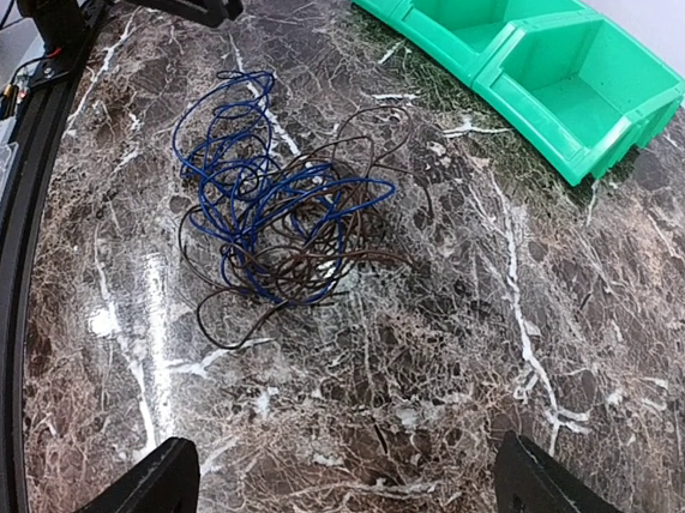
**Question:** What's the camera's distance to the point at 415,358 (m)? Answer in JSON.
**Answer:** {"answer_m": 0.228}

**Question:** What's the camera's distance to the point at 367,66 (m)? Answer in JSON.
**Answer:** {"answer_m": 0.364}

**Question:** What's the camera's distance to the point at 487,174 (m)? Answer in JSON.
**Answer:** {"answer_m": 0.298}

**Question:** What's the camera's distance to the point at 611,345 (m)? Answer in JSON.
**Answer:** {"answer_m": 0.229}

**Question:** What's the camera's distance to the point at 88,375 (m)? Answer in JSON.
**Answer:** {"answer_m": 0.218}

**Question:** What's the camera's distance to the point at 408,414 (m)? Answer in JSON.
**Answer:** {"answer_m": 0.213}

